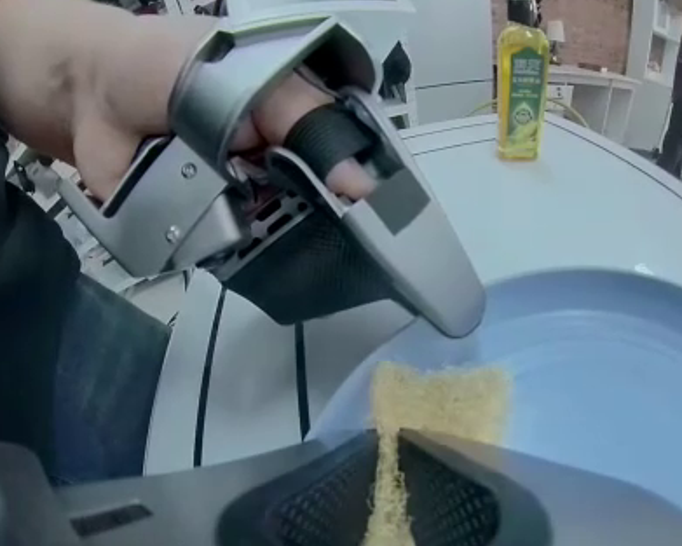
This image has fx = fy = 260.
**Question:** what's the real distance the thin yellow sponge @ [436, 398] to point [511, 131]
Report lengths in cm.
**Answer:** ~29.7 cm

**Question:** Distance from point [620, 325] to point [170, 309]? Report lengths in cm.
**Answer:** Around 209.6 cm, point to point.

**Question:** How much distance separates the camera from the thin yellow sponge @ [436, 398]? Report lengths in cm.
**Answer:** 9.2 cm, roughly.

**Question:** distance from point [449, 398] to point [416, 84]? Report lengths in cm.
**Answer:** Estimated: 171.1 cm.

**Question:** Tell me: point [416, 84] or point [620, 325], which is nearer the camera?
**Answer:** Point [620, 325] is nearer the lens.

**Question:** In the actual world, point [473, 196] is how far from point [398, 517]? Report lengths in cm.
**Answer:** They're about 25.8 cm apart.

